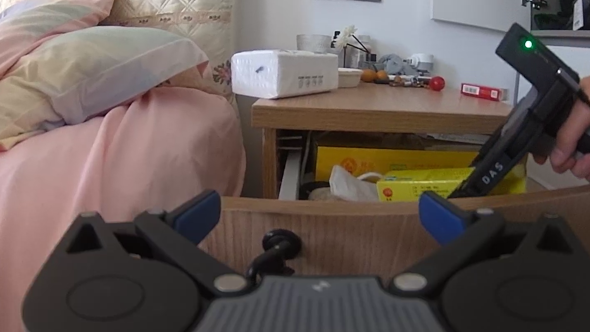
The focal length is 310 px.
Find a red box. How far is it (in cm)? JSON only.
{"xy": [482, 92], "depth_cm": 50.1}
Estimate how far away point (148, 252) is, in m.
0.078
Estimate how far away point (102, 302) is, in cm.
4.2
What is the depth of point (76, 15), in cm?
38.3
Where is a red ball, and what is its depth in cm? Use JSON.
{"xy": [437, 83], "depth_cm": 57.2}
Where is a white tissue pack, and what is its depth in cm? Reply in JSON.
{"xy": [284, 73], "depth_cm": 36.6}
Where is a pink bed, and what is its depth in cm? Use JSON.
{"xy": [98, 156], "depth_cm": 20.2}
